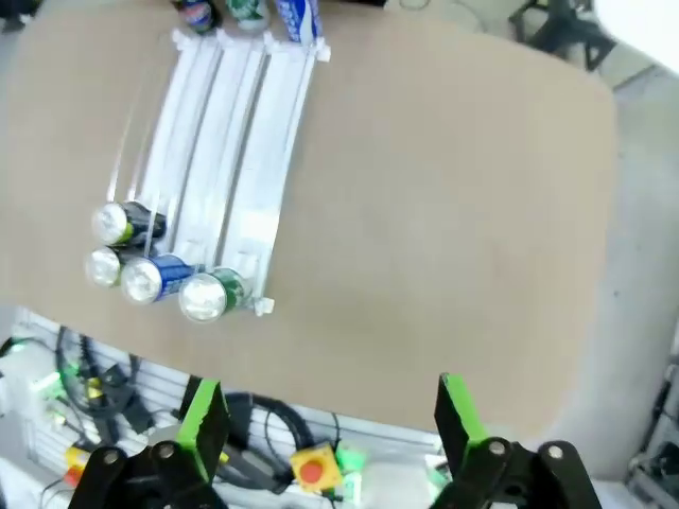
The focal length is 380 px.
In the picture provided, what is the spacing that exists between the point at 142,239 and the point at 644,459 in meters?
2.20

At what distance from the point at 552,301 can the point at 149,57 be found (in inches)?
28.65

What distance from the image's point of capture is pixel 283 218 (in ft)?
1.68

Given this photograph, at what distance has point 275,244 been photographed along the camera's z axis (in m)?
0.51

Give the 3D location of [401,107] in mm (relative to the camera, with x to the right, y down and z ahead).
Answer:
(83, -215, 495)

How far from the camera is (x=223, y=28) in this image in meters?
0.50

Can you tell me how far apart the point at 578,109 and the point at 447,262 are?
32.5 cm

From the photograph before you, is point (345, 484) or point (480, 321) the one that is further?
point (345, 484)

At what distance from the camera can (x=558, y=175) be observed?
1.605 ft

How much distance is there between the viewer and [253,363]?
1.722 ft

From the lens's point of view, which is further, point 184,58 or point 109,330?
point 109,330

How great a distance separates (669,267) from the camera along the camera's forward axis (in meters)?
1.35

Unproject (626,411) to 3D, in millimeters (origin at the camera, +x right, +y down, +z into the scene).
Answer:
(1373, 707, 1395)

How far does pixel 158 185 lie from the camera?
0.51 meters

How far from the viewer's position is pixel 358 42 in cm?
49.1

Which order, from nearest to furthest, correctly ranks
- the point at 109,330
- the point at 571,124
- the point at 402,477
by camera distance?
the point at 571,124 < the point at 109,330 < the point at 402,477

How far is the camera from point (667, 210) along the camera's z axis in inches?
52.75

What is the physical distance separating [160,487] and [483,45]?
0.61 m

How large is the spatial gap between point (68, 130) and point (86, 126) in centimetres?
4.5

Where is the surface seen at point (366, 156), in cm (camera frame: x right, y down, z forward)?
(3.4, -14.5, 50.1)

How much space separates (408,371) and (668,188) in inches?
69.32

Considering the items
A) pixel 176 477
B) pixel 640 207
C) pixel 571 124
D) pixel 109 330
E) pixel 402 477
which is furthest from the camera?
pixel 640 207

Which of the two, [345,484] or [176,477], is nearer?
[176,477]
